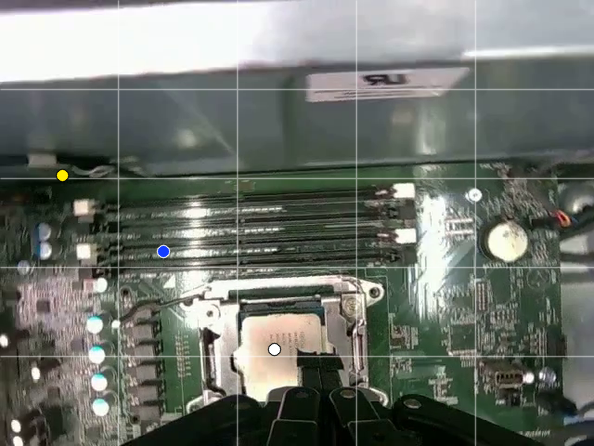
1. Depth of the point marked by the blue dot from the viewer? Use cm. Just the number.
18.6
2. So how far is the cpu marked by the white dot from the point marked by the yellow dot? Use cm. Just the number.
13.0
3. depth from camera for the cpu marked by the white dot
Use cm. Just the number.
18.1
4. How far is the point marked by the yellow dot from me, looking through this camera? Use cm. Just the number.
17.1
